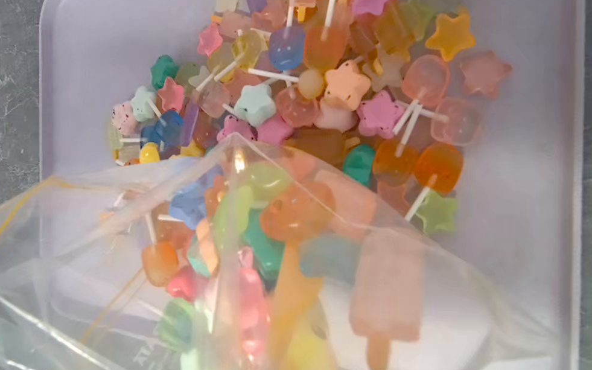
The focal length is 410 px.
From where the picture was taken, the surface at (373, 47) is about 218 millimeters away.
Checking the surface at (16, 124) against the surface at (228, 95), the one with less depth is the surface at (228, 95).
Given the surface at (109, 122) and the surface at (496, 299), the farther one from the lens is the surface at (109, 122).
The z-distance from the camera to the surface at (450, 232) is 219 millimeters.
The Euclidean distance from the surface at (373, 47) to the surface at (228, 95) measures 94 millimeters.
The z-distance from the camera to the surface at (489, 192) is 212 millimeters.
